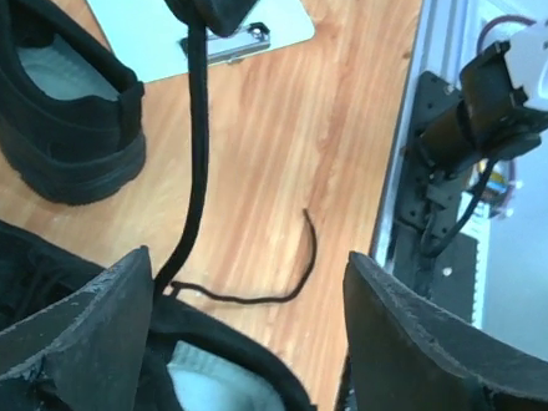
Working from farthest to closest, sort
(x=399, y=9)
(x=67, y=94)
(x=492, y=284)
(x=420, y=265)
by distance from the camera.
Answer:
(x=399, y=9) → (x=492, y=284) → (x=420, y=265) → (x=67, y=94)

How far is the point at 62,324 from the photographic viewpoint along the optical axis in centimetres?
9.0

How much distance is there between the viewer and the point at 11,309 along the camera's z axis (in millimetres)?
288

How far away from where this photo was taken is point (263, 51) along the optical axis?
0.529 m

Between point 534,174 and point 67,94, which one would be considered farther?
point 534,174

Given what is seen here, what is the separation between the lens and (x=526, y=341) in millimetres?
553

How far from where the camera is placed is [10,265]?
0.964ft

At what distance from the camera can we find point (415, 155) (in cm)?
56.1

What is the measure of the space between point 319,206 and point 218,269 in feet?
0.392

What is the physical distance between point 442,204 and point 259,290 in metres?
0.220

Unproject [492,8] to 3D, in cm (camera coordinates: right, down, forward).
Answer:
(30.0, -27.2, 74.6)

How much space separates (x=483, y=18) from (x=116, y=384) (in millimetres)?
750

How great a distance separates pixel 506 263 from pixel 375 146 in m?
0.190

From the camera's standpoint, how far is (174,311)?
30.2cm

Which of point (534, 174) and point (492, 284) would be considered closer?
point (492, 284)

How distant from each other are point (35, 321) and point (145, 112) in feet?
1.229

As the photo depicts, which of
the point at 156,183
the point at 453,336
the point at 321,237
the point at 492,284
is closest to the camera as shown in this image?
the point at 453,336

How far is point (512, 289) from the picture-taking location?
57.0 cm

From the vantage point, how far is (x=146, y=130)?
44.4 centimetres

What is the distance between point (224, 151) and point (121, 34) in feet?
0.445

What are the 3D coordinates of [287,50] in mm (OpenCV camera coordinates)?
(12, -157, 545)

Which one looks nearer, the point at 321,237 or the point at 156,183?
the point at 156,183

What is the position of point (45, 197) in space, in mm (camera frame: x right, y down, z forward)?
(-164, -6, 377)
